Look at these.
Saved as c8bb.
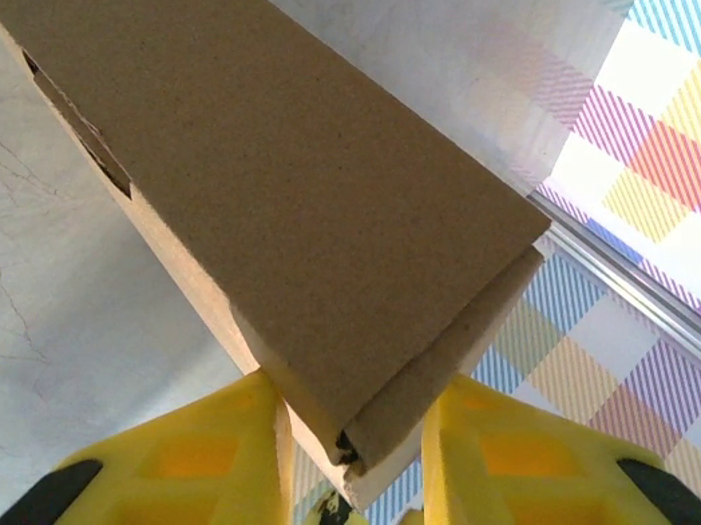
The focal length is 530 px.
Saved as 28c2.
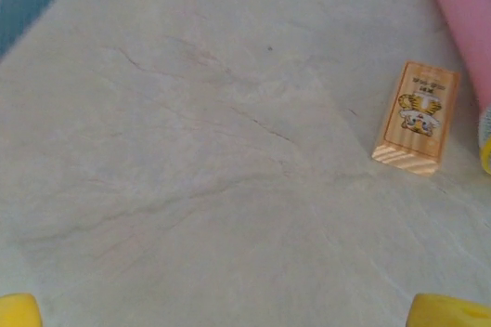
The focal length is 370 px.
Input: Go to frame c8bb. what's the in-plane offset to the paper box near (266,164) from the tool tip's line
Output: left: 1.5 centimeters, up: 4.0 centimeters
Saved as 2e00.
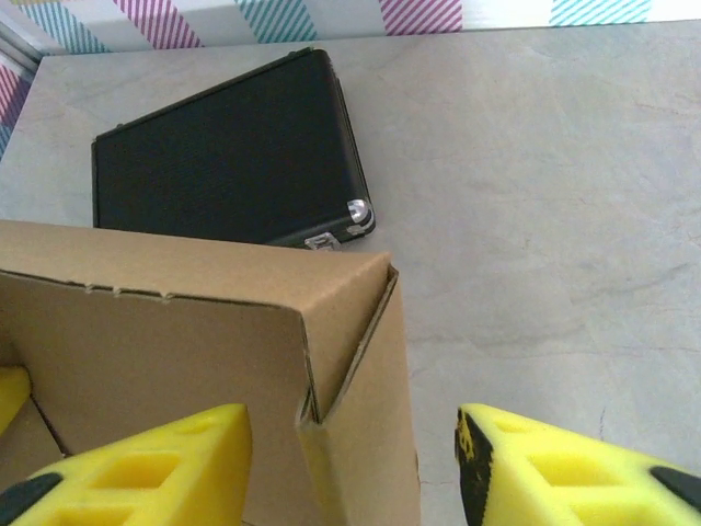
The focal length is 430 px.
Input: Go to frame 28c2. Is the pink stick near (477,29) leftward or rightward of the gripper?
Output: right
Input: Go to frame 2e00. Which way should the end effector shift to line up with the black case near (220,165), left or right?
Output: left
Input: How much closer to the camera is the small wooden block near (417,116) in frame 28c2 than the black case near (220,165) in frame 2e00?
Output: 25.8 centimeters
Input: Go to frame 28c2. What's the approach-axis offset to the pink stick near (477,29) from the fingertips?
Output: 13.2 centimeters
